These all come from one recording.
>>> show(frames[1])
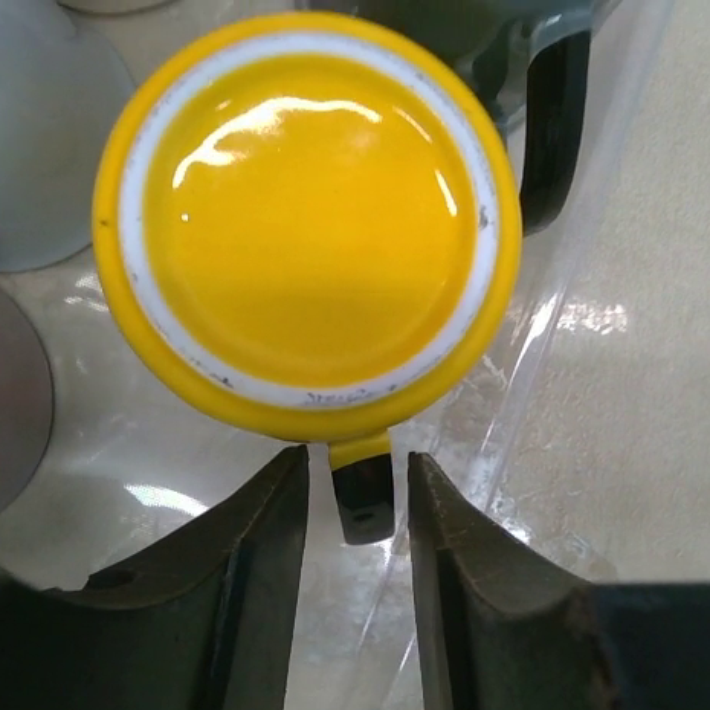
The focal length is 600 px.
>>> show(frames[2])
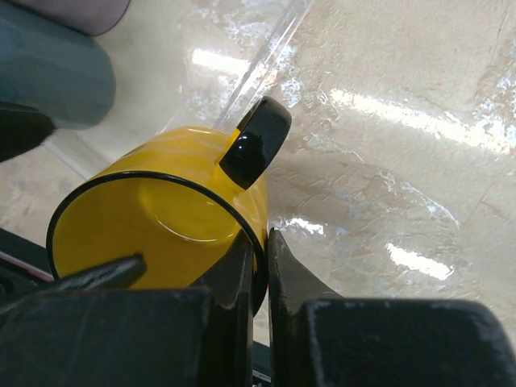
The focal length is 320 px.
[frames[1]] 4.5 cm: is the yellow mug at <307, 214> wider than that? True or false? True
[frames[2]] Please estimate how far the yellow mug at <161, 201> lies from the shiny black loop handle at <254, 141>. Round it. The estimated distance from the shiny black loop handle at <254, 141> to the yellow mug at <161, 201> is 9 cm.
